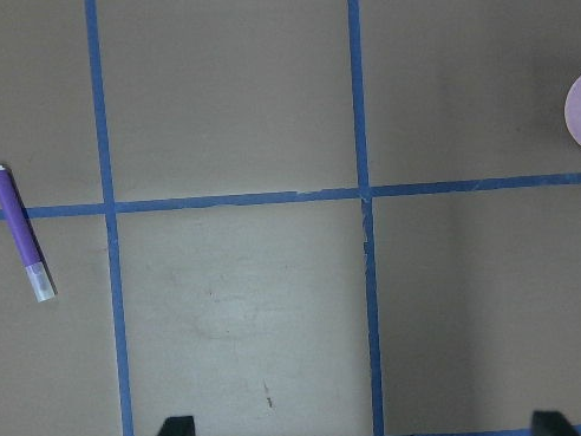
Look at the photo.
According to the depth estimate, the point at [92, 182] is 52.7 cm from the camera.
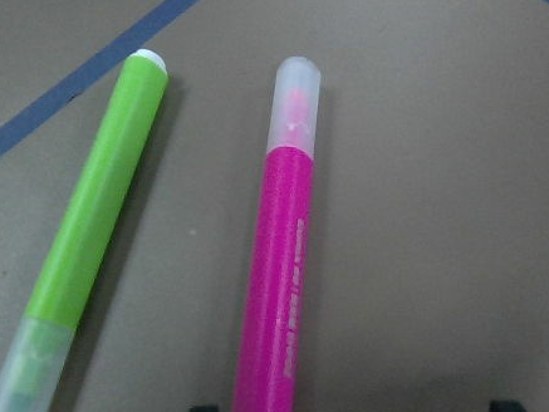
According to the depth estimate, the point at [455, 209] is 18.3 cm from the camera.
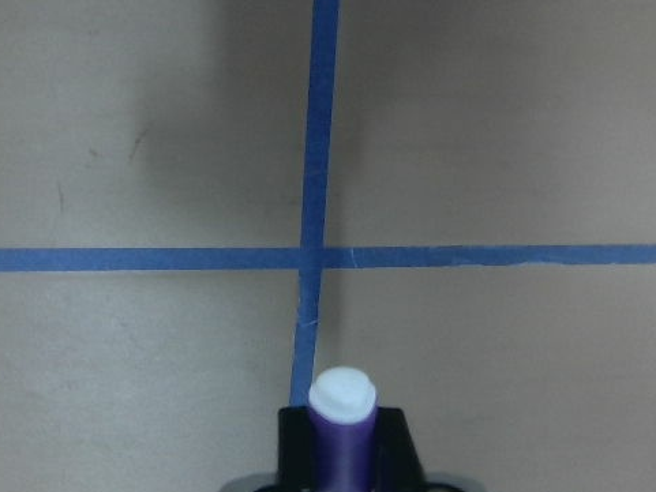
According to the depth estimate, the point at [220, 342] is 28.0 cm from the camera.
